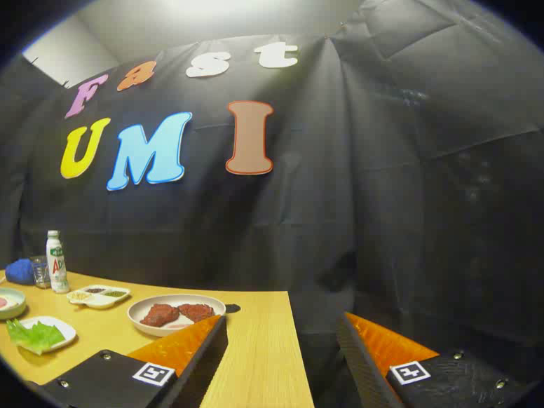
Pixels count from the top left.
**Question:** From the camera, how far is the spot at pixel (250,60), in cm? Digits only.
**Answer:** 77.1

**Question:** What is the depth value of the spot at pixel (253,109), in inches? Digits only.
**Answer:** 28.4

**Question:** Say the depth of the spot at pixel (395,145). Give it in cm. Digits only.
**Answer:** 60.3

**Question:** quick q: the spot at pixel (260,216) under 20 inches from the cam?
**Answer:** no

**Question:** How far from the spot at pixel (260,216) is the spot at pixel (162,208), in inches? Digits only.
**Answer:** 12.6

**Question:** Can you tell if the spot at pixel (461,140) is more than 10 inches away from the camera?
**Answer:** yes

